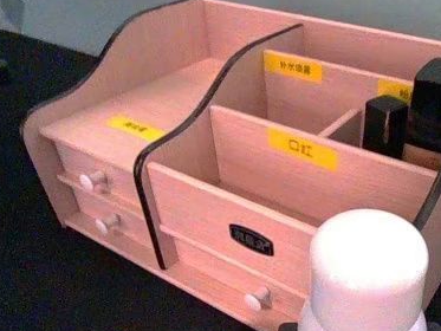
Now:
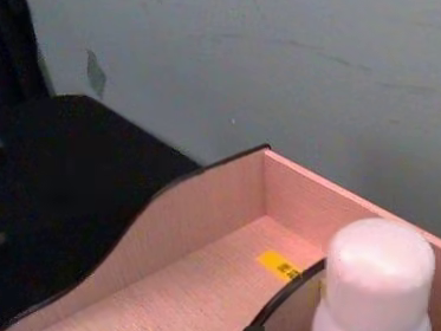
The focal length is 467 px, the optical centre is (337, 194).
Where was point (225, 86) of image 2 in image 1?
out of view
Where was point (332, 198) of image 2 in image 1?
[262, 17]
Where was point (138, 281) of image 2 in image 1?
[122, 94]
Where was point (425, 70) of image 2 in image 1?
out of view
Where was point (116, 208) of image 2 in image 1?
hidden
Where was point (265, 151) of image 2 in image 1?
out of view
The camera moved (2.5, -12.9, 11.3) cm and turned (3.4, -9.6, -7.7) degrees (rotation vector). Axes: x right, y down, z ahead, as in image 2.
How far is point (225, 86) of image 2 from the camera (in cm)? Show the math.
Match in image 1: out of view, so can't triangulate
Depth: about 48.6 cm
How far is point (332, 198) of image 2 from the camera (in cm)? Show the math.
Match in image 1: (262, 17)
Lens distortion: small
Corrected for the turn = (262, 17) rotated by (-3.4, 9.6, 7.7) degrees = (363, 46)
Parallax in y = 46 - 198 = -152 px
Pixels from centre = 46 - 194 = -148 px
Depth = (focal length * move down - pixels from centre * move ahead) / parallax = (467 * (-12.9) - (-148) * 11.3) / (-152) = (-6024.3 - (-1672.4)) / (-152) = -4351.9 / (-152) = 28.6 cm
